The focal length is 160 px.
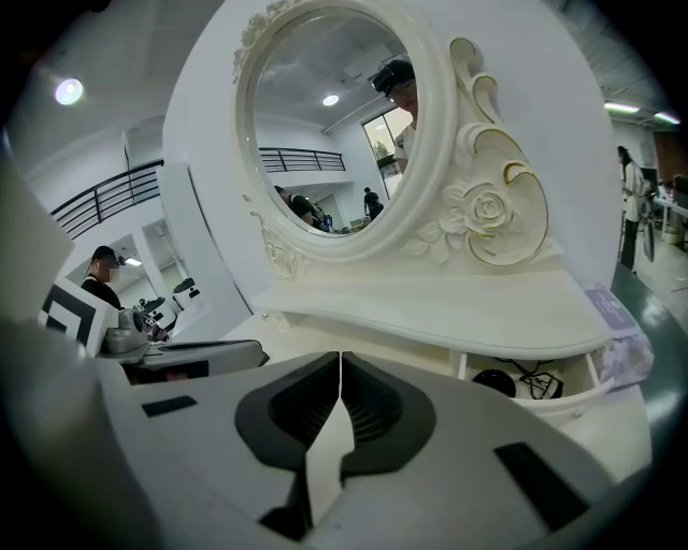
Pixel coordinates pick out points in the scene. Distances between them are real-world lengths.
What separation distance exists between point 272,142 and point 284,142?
31.8 cm

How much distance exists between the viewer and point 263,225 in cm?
45.8

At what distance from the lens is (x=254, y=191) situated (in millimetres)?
404

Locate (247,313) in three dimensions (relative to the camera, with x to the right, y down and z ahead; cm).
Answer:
(-78.7, 33.4, 122.0)

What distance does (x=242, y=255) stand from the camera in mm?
781

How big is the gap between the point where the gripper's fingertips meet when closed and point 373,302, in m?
0.153

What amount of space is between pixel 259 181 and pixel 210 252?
3.240 feet

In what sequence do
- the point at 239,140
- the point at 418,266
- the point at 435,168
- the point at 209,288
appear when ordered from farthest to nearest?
the point at 209,288 → the point at 239,140 → the point at 418,266 → the point at 435,168

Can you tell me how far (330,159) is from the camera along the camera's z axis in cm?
441.2

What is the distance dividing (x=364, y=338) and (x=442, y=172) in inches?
11.96

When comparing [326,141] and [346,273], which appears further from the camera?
[326,141]

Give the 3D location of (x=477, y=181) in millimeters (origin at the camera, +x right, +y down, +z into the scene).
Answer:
(167, -114, 148)

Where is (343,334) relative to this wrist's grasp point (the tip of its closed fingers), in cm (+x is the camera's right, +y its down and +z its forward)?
(0.9, 8.1, 23.4)

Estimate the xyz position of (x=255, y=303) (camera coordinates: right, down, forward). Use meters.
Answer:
(-0.267, 0.093, 0.458)

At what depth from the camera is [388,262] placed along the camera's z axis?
11.27 inches

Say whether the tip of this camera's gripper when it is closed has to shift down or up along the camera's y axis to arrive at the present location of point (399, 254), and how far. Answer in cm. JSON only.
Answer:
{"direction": "up", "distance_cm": 8.6}

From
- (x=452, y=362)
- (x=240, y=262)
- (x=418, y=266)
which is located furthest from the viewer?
(x=240, y=262)

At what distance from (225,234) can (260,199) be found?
2.089 ft

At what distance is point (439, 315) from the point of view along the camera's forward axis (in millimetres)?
170

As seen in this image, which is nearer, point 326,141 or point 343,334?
point 343,334

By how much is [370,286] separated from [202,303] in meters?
1.275

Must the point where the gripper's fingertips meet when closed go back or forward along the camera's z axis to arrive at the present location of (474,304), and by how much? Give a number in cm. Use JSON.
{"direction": "forward", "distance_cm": 5.3}

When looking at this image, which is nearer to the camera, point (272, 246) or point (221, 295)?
point (272, 246)

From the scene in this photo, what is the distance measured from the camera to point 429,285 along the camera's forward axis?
237 mm

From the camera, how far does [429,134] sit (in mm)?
147

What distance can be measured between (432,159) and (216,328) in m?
1.481

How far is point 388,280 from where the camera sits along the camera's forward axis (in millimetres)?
300
